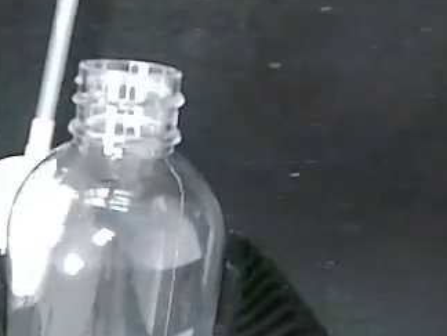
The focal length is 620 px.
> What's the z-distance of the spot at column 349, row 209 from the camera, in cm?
About 18.6cm.
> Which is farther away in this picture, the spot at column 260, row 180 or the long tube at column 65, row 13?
The farther one is the spot at column 260, row 180.
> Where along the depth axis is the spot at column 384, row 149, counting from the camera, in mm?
180mm or so.
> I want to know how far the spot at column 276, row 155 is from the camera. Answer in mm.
I'd say 178mm.
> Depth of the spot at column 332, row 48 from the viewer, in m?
It's roughly 0.167m from the lens.
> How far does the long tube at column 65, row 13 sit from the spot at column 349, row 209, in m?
0.096m or so.
